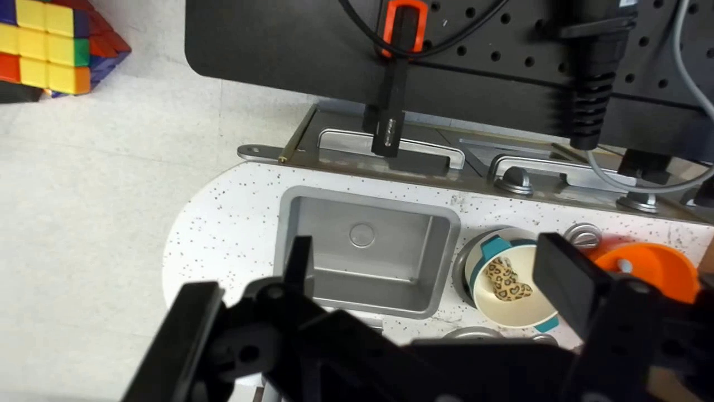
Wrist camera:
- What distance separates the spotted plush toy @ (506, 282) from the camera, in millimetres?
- About 576 mm.
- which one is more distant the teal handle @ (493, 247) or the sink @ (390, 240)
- Farther: the sink
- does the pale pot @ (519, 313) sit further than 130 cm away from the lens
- no
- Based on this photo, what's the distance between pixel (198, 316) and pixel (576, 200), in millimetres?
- Straight line: 620 mm.
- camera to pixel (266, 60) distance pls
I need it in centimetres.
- I'd estimate 34.1 cm.
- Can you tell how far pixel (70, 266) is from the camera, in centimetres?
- Depth: 136.6 cm.
